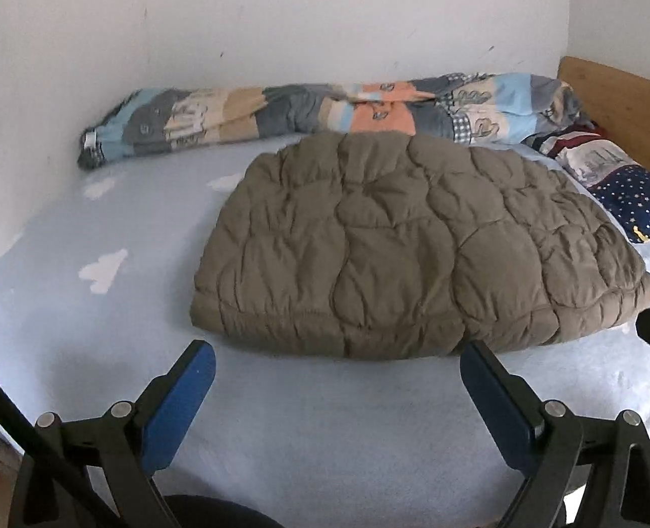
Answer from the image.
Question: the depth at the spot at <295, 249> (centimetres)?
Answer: 27.8 cm

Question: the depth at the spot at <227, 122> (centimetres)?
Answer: 78.8 cm

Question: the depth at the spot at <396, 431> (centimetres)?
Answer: 22.7 cm

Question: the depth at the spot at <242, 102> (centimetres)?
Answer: 78.6 cm

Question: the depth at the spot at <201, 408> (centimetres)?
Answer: 24.4 cm

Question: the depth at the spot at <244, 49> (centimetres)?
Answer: 105.1 cm

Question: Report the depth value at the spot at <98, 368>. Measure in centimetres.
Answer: 26.6 cm

